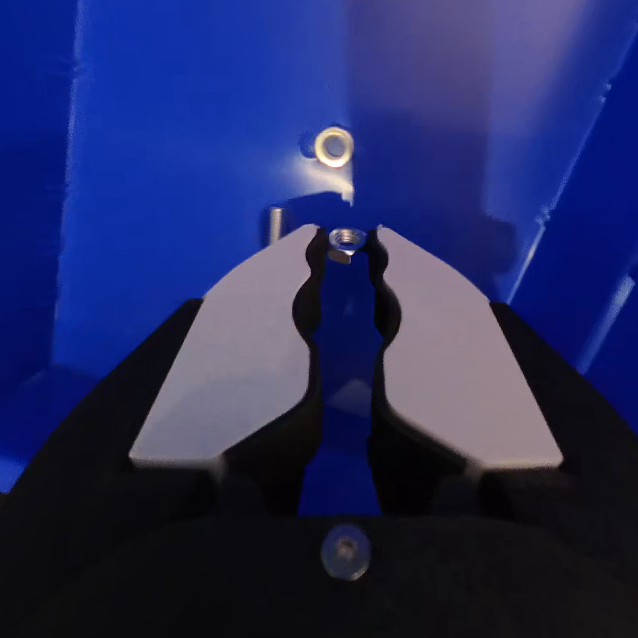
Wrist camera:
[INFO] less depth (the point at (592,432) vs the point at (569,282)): point at (592,432)
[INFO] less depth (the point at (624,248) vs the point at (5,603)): point at (5,603)
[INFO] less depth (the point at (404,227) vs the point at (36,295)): point at (404,227)
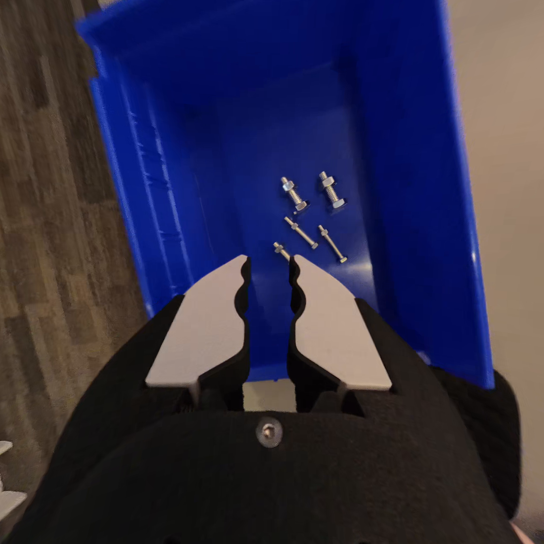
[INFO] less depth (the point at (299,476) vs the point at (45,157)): point at (299,476)
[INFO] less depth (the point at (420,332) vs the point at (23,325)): point at (420,332)
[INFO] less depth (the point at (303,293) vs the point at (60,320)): point at (303,293)
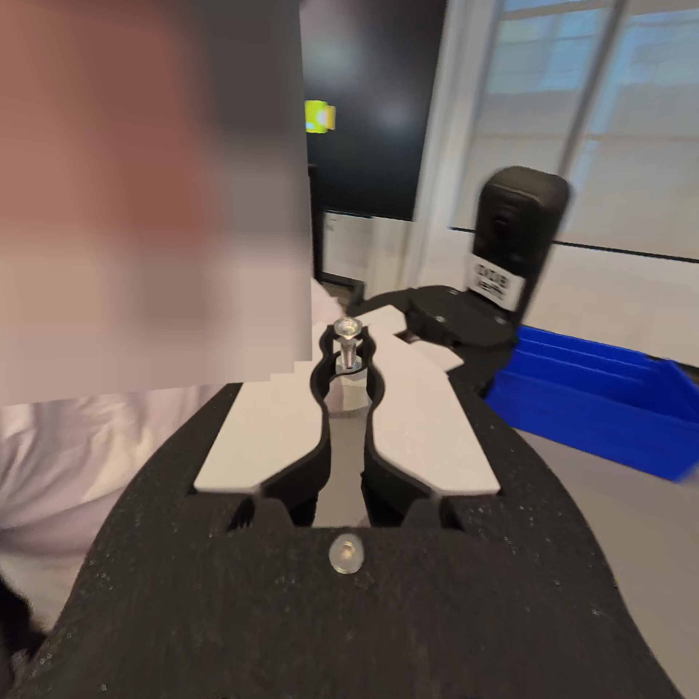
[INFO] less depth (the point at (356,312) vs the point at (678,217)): point at (356,312)
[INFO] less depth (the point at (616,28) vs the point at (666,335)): point at (616,28)
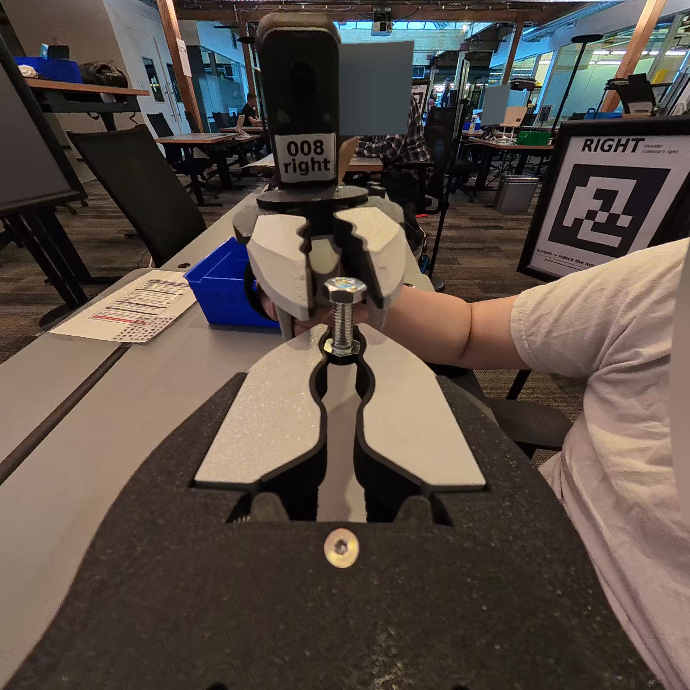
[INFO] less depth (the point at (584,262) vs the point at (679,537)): point at (679,537)
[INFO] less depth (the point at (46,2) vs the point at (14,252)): point at (14,252)
